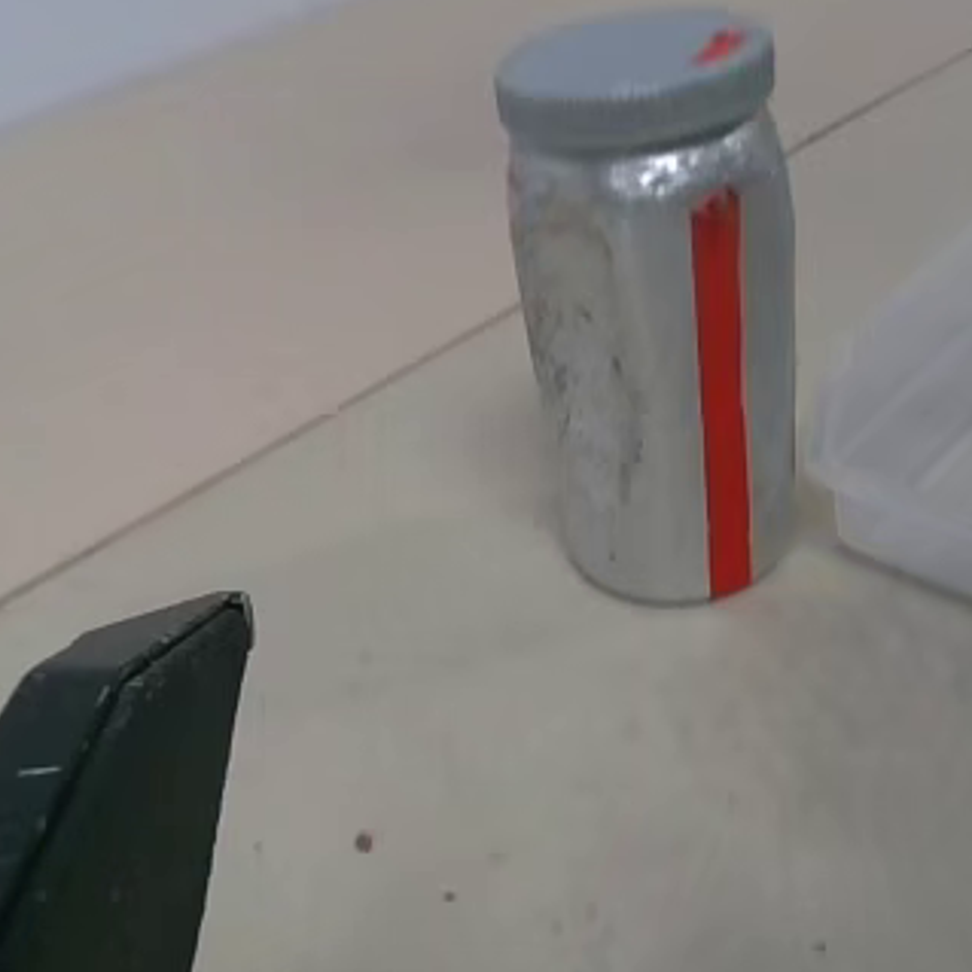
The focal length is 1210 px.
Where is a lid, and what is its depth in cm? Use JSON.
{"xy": [632, 74], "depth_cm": 19.4}
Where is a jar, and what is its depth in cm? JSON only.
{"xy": [656, 345], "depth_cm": 21.2}
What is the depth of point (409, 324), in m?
0.355
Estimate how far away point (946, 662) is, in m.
0.225
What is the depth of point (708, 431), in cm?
22.3
